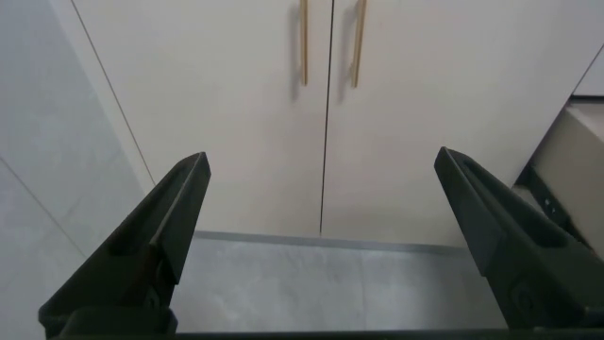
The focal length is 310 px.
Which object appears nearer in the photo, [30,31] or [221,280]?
[30,31]

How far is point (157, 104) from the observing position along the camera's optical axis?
561 millimetres

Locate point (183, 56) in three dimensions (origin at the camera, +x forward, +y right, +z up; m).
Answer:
(0.496, -0.192, 0.203)

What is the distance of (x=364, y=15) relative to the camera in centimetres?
43.1

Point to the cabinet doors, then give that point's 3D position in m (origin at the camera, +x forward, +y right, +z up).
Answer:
[321,104], at (0.535, 0.039, 0.131)

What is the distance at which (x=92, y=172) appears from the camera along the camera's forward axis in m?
0.564

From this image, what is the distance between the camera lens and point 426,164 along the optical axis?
606 millimetres

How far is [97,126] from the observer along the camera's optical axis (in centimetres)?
56.6

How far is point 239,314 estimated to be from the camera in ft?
2.489

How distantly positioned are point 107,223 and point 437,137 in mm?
673

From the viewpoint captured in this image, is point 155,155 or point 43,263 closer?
point 43,263

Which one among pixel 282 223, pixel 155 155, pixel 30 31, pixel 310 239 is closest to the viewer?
pixel 30 31

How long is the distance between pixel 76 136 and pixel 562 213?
0.849 metres

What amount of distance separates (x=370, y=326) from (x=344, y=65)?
0.599 m

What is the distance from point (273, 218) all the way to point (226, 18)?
0.463 m

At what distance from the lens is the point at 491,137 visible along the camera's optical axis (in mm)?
548

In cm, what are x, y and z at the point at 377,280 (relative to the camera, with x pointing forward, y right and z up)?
(81.2, 21.2, -27.6)

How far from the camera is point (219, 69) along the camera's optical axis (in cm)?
50.6
